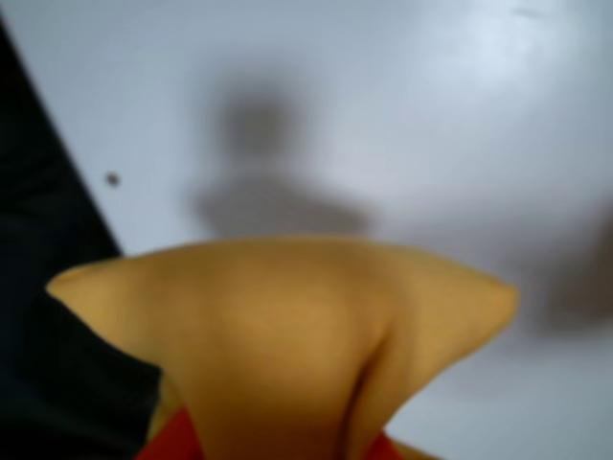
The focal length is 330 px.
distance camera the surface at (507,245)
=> roughly 18.5 cm
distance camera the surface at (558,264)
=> roughly 18.1 cm
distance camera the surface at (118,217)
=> roughly 23.6 cm
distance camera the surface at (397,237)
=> roughly 19.9 cm
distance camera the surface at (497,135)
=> roughly 16.2 cm
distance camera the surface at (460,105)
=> roughly 16.0 cm
